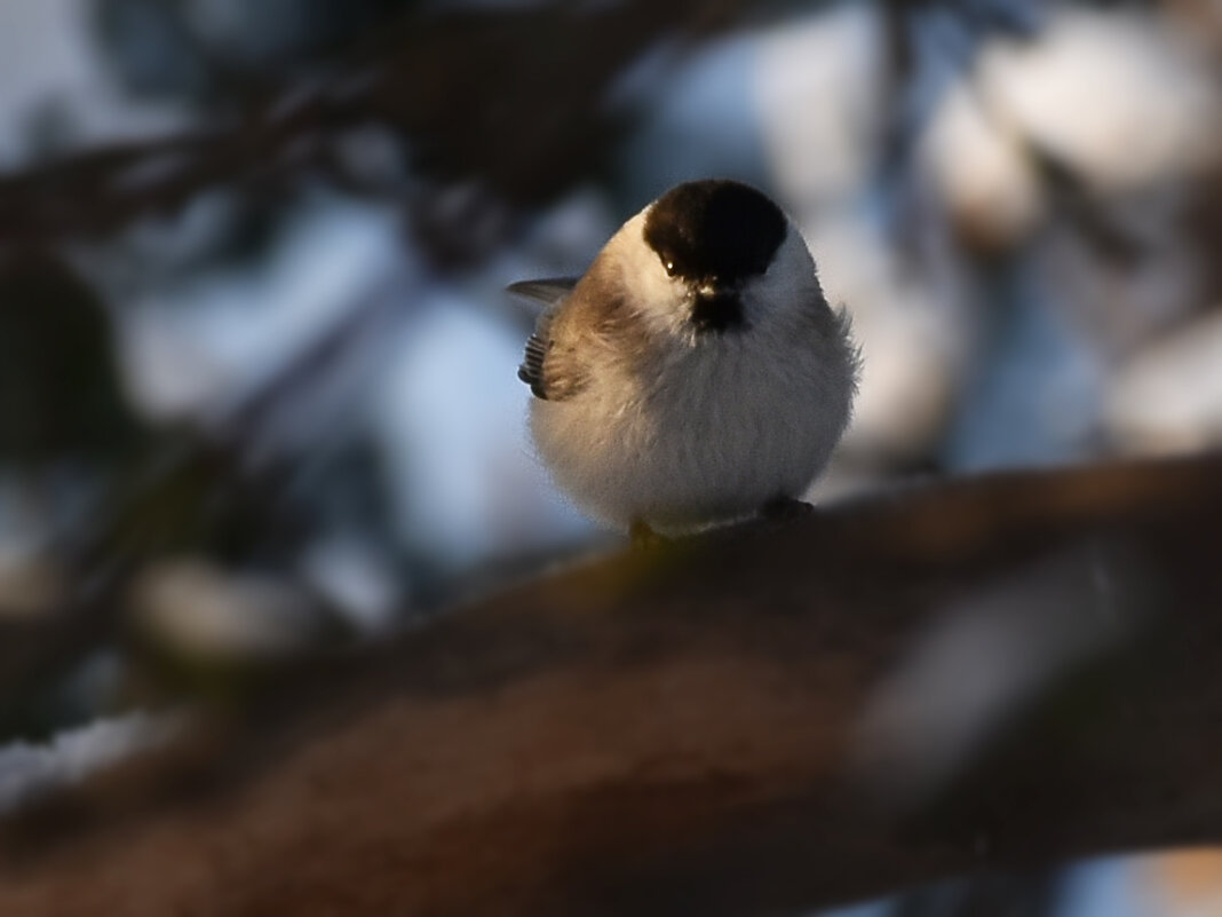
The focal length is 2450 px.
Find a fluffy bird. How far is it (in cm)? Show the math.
Position in the image: (690, 365)
Endpoints: (608, 522), (776, 204)
Size in pixels = √((776 - 608)² + (522 - 204)²) = 360 px
Physical size ≈ 5.2 cm
Distance = focal length · physical size / size in pixels = 2450 · 5.2 / 360 = 35.4 cm
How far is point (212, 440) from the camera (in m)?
0.40
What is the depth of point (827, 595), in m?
0.32
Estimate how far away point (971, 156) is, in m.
0.49
